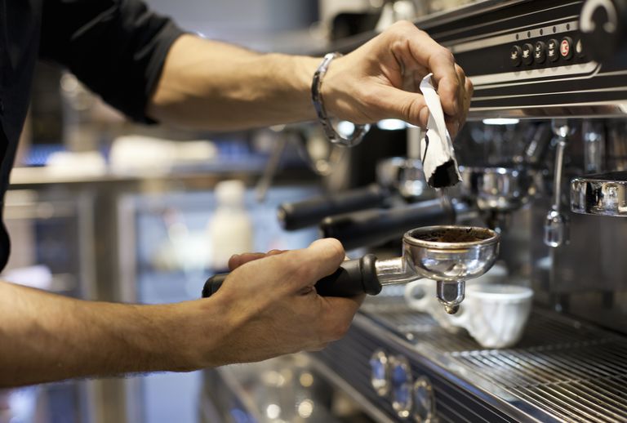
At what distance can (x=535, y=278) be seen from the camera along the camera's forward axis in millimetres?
1009

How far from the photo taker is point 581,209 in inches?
24.5

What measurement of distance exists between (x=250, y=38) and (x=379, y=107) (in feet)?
7.58

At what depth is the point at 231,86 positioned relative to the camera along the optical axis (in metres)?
1.06

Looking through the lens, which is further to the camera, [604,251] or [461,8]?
[604,251]

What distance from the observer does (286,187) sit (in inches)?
92.2

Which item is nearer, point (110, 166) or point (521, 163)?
point (521, 163)

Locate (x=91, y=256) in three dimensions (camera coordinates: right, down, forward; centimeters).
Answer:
(-69, 14, 217)

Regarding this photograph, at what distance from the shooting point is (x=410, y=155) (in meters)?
1.52

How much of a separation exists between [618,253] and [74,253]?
1733 millimetres

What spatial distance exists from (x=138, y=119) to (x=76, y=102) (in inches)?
63.1

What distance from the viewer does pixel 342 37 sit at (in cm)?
144

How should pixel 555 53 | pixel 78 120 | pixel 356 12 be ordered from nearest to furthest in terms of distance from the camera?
pixel 555 53 < pixel 356 12 < pixel 78 120

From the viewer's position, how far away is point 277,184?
7.64 feet

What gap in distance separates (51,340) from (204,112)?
0.59 meters

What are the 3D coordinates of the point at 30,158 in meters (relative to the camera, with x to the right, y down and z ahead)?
(-1.01, -0.19, 2.50)

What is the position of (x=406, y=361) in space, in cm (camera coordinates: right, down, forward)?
(11, 18, 85)

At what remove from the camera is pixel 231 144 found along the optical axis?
2729 mm

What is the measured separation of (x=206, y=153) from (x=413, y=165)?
61.9 inches

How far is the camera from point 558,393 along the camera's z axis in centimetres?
68

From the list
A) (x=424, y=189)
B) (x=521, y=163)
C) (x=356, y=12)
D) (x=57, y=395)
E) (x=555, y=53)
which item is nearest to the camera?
(x=555, y=53)

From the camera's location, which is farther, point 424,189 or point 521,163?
point 424,189

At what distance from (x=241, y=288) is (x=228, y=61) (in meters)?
0.55
